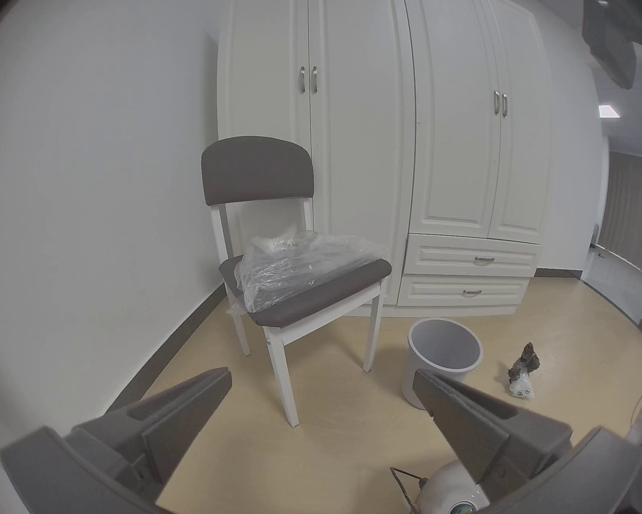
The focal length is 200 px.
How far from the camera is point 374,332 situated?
0.608 metres

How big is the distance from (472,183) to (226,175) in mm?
920

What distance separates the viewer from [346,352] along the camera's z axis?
2.545 feet

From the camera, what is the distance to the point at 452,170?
695 millimetres

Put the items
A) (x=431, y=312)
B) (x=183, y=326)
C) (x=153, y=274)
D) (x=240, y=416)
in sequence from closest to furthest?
(x=240, y=416)
(x=153, y=274)
(x=183, y=326)
(x=431, y=312)

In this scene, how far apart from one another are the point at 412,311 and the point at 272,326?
2.792 ft

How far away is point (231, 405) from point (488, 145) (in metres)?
1.390

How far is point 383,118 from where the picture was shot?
662mm

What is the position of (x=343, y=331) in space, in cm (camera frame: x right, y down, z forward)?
(10.6, 34.7, 89.7)

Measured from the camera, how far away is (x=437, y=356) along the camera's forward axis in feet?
2.011

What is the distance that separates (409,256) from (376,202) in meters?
0.273

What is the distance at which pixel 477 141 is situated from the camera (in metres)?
0.634

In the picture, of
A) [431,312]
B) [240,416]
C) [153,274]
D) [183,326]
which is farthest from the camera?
[431,312]

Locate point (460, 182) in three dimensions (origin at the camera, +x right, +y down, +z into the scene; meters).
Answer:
(0.571, -0.313, 0.707)

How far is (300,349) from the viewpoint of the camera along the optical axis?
792 mm

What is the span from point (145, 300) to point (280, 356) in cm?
64.2

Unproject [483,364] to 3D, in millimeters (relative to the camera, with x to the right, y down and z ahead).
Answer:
(683, 434, 627)

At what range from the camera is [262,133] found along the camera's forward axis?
2.382ft

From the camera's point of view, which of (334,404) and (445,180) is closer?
(334,404)

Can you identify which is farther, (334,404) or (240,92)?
(240,92)

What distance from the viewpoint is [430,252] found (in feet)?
2.672

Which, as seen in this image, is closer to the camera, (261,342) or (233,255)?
(261,342)

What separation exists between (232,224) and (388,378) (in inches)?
35.66
